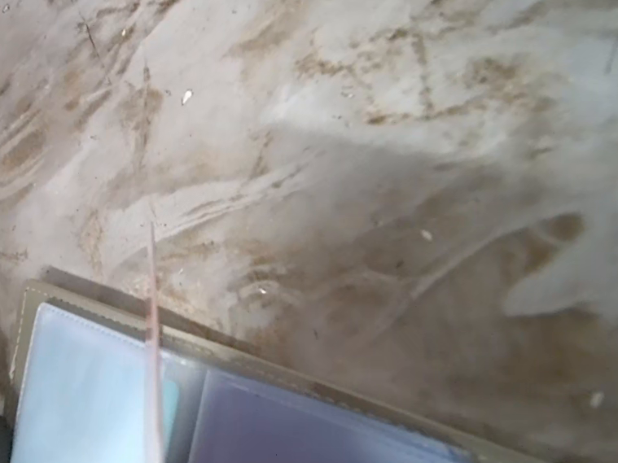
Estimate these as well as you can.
- How far does the camera sit from point <570, 421> in mm? Answer in JSON.
- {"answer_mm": 118}
- So how far away from us is point <130, 192> in this picture in mm? Answer in JSON.
- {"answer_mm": 162}
- At what distance from the camera does point <351, 279> appear in mm? Answer in JSON.
- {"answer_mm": 135}
- I want to know how far point <577, 100> is from the camera. In mm, please. Answer in JSON.
- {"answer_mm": 126}
- Camera-to-point <290, 399> range in mm? Answer in JSON.
- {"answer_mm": 129}
